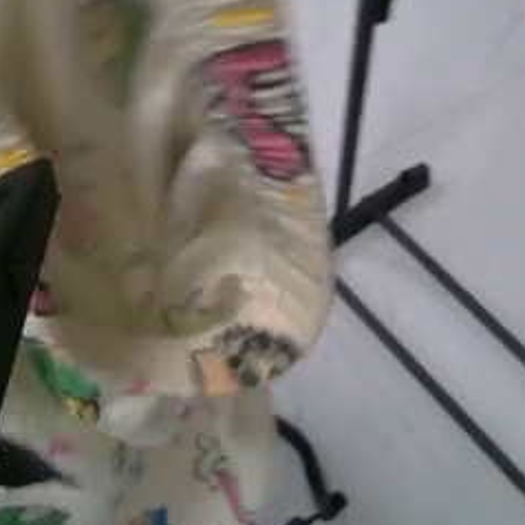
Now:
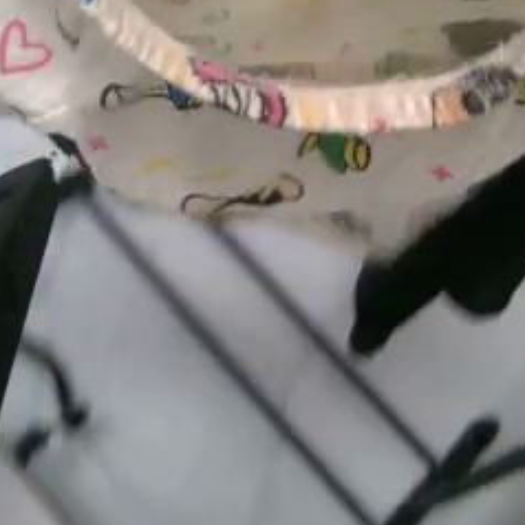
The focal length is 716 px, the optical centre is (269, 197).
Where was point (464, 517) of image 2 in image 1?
out of view
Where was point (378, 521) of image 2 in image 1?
out of view
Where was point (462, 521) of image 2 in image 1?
out of view
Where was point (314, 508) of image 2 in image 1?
out of view
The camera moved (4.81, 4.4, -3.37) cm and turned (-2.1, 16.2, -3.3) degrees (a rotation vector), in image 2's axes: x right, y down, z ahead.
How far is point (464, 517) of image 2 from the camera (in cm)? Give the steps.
Match in image 1: out of view, so can't triangulate
Estimated depth ≈ 106.8 cm
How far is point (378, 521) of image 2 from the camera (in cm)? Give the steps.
Match in image 1: out of view, so can't triangulate
Estimated depth ≈ 102.3 cm
